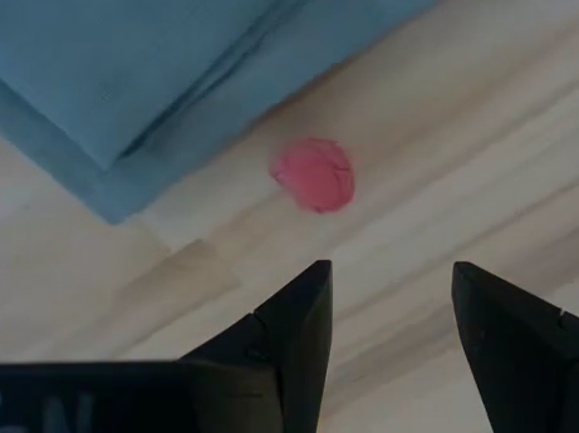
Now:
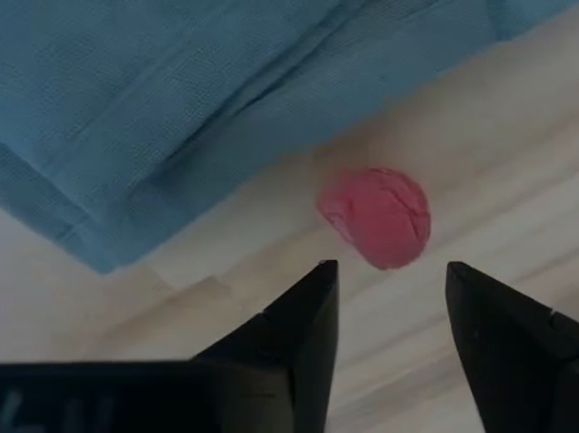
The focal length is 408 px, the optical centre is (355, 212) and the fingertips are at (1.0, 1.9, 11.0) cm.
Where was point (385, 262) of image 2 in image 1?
[317, 205]
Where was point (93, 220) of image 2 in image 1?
[105, 177]
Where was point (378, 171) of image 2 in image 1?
[314, 140]
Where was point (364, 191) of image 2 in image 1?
[304, 156]
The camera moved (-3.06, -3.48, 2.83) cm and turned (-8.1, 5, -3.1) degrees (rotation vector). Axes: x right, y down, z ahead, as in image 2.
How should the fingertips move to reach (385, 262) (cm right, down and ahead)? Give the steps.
Same point in image 1: (317, 205)
Lens distortion: small
With the camera's turn undone = (317, 205) rotated by (8.1, -5, 3.1) degrees = (282, 143)
Disparity in y = 143 - 262 = -119 px
Pixels from centre = 143 - 212 = -69 px
Depth = (focal length × move down - pixels from centre × move ahead) / disparity = (408 × (-3.48) - (-69) × 2.83) / (-119) = (-1419.84 - (-195.27)) / (-119) = -1224.57 / (-119) = 10.3 cm
Right of the camera = (x - centre x) × depth / focal length = (385 - 355) × 10.3 / 408 = 0.8 cm
Down from the camera = (y - centre y) × depth / focal length = (262 - 212) × 10.3 / 408 = 1.3 cm
From the fingertips = (right, down, depth) - fingertips = (0.8, 1.3, 10.3) - (1.0, 1.9, 11.0) = (-0.2, -0.6, -0.7) cm
Between the fingers? yes
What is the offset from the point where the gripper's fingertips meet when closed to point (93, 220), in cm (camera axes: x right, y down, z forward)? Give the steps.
Same point in image 1: (105, 177)
Lens distortion: small
With the camera's turn undone = (105, 177) rotated by (8.1, -5, 3.1) degrees = (50, 98)
Disparity in y = 98 - 220 = -122 px
Pixels from centre = 98 - 212 = -114 px
Depth = (focal length × move down - pixels from centre × move ahead) / disparity = (408 × (-3.48) - (-114) × 2.83) / (-122) = (-1419.84 - (-322.62)) / (-122) = -1097.22 / (-122) = 9.0 cm
Right of the camera = (x - centre x) × depth / focal length = (93 - 355) × 9.0 / 408 = -5.8 cm
Down from the camera = (y - centre y) × depth / focal length = (220 - 212) × 9.0 / 408 = 0.2 cm
From the fingertips = (right, down, depth) - fingertips = (-5.8, 0.2, 9.0) - (1.0, 1.9, 11.0) = (-6.8, -1.7, -2.0) cm
Between the fingers? no
